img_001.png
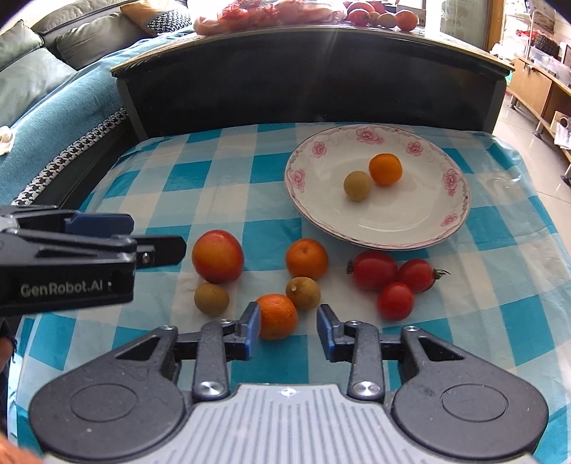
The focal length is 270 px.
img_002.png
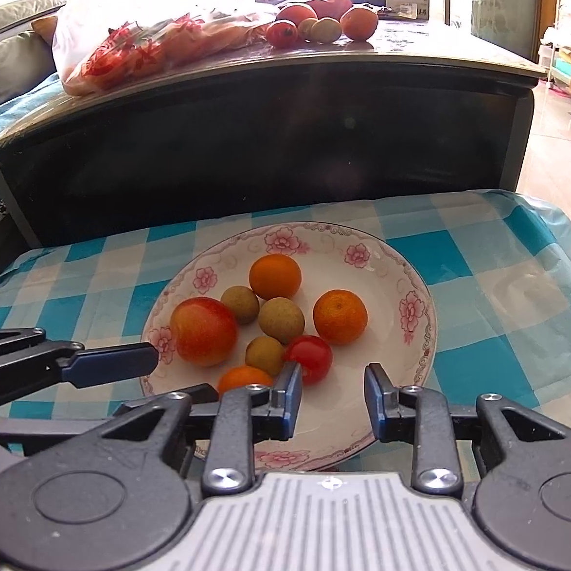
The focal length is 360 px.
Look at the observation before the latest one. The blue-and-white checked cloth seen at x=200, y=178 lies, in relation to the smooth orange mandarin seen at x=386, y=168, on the left side of it in the image.
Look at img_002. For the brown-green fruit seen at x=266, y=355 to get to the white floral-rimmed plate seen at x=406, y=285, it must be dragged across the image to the right.
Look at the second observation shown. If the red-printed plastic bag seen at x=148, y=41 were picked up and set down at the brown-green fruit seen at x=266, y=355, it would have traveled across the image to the right.
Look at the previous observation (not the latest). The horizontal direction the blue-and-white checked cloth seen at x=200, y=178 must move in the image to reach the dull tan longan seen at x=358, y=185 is right.
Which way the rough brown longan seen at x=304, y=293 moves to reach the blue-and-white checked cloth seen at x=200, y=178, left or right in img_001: left.
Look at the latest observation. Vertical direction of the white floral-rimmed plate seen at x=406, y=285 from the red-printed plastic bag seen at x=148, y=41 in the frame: down
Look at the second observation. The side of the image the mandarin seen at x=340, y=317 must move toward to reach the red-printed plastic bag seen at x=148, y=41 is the left.
